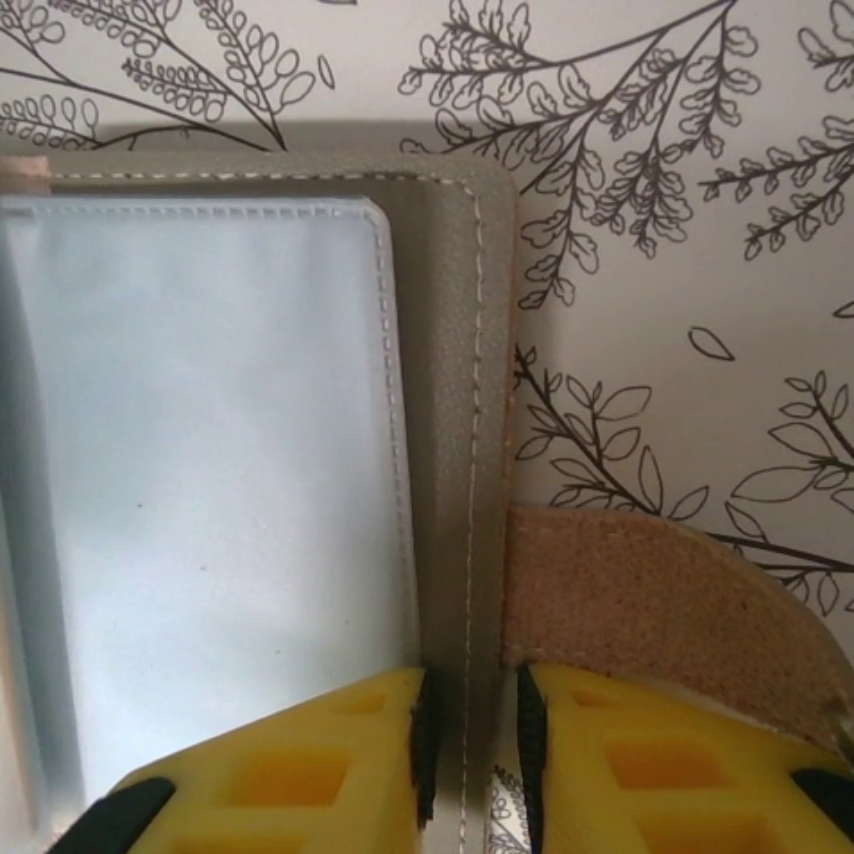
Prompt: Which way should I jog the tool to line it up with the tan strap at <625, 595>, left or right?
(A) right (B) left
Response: A

